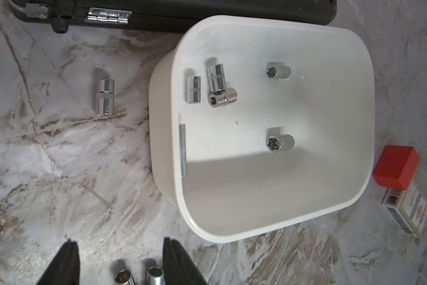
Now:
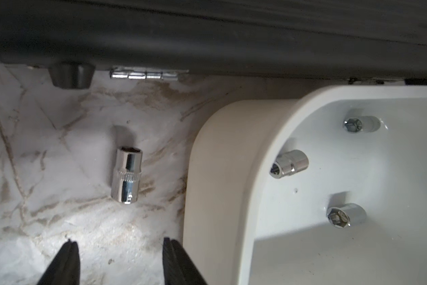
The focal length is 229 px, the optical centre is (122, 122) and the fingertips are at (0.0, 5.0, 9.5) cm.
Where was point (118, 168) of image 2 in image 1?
[98, 91]
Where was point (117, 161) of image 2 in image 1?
[97, 88]
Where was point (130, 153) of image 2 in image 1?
[106, 80]
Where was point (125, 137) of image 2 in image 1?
[102, 76]
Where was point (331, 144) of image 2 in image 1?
[260, 88]
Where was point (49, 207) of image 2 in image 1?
[53, 122]
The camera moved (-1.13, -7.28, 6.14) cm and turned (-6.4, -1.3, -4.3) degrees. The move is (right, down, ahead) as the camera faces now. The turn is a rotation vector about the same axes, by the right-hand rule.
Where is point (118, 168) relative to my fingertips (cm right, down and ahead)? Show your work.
Match in image 1: (98, 91)
Lens distortion: small
Without the rotation = (98, 91) rotated by (6.4, 1.3, 4.3) degrees = (106, 63)
Disparity in y = 63 − 168 = -105 px
Pixels from centre = 63 − 122 = -59 px
Depth = (focal length × move down − pixels from centre × move ahead) / disparity = (229 × (-7.28) − (-59) × 6.14) / (-105) = (-1667.12 − (-362.26)) / (-105) = -1304.86 / (-105) = 12.4 cm
Right of the camera = (x − centre x) × depth / focal length = (118 − 122) × 12.4 / 229 = -0.2 cm
Down from the camera = (y − centre y) × depth / focal length = (168 − 122) × 12.4 / 229 = 2.5 cm
From the fingertips = (right, down, depth) − fingertips = (-0.2, 2.5, 12.4) − (0.0, 5.0, 9.5) = (-0.2, -2.5, 2.9) cm
Between the fingers? no
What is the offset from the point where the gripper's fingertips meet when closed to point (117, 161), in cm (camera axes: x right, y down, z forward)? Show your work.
Match in image 1: (97, 88)
Lens distortion: small
Without the rotation = (97, 88) rotated by (6.4, 1.3, 4.3) degrees = (105, 60)
Disparity in y = 60 − 161 = -101 px
Pixels from centre = 60 − 122 = -62 px
Depth = (focal length × move down − pixels from centre × move ahead) / disparity = (229 × (-7.28) − (-62) × 6.14) / (-101) = (-1667.12 − (-380.68)) / (-101) = -1286.44 / (-101) = 12.7 cm
Right of the camera ≈ -0.3 cm
Down from the camera ≈ 2.0 cm
From the fingertips = (right, down, depth) − fingertips = (-0.3, 2.0, 12.7) − (0.0, 5.0, 9.5) = (-0.3, -3.0, 3.2) cm
Between the fingers? no
